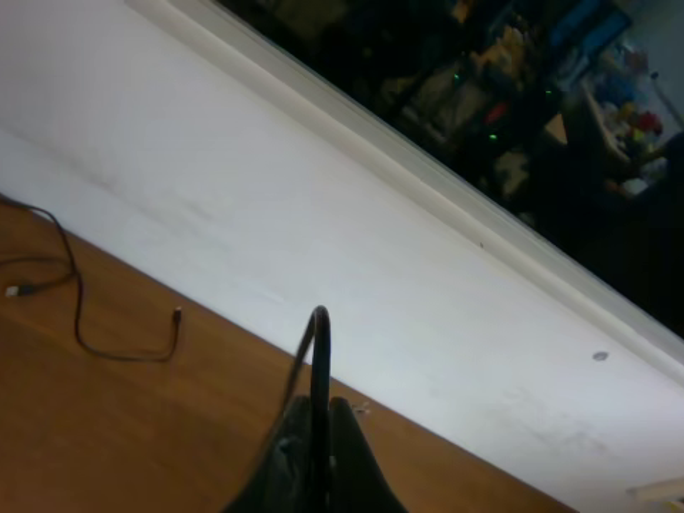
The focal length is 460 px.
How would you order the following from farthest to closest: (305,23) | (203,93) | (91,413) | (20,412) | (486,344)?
(305,23)
(486,344)
(91,413)
(20,412)
(203,93)

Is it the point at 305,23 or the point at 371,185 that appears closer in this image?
the point at 371,185

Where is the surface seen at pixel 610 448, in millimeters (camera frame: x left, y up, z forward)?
(-427, -305, 741)

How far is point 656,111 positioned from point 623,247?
169.6 centimetres

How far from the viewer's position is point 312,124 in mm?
473

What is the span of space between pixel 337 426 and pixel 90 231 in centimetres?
67.4

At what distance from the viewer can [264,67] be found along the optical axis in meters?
0.45

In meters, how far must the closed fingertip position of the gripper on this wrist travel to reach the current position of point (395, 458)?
0.72

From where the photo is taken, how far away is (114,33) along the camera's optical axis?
44.4 cm

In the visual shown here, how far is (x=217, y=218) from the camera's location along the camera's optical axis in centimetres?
58.1

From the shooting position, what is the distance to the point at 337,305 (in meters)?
0.65

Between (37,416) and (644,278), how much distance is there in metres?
1.46

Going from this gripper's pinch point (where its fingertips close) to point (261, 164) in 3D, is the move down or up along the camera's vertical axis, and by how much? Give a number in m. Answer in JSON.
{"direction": "up", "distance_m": 0.136}

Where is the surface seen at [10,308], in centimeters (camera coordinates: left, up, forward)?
(40.8, -6.4, 55.4)

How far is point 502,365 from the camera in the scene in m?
0.66

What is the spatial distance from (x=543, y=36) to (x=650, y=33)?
0.63 metres

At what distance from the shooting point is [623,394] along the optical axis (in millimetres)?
647

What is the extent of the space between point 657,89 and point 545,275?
2.76 m

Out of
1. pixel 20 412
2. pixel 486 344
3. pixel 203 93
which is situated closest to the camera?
pixel 203 93

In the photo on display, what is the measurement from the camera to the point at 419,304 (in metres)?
0.61

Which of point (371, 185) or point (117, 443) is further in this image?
point (117, 443)

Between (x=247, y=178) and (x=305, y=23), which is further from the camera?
(x=305, y=23)

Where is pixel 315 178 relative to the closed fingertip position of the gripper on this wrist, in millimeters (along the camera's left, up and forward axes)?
(26, 120, 416)

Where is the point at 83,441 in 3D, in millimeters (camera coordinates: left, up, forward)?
(299, -213, 521)

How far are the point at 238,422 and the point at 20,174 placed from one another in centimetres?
44.3

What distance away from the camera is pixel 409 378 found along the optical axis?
726 millimetres

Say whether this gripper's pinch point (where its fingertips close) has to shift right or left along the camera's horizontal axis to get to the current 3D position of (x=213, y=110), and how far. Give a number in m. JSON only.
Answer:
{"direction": "left", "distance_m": 0.132}
